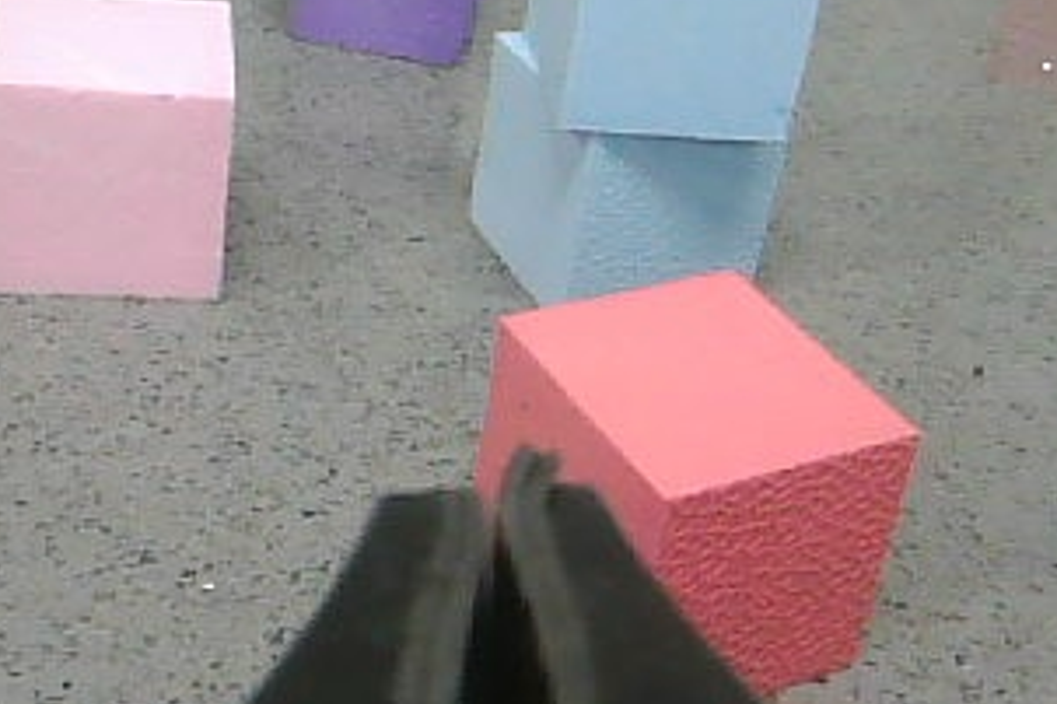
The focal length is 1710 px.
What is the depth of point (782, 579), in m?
0.33
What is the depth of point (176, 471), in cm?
38.3
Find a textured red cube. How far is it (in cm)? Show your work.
Pixel: (750, 464)
Edge pixels: (518, 316), (879, 574)
Apparent size = √((879 - 518)² + (574 - 316)²) = 444 px
True size ≈ 8.8 cm
Depth = focal length · true size / apparent size = 1710 · 8.8 / 444 = 33.9 cm
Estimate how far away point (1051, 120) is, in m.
0.62
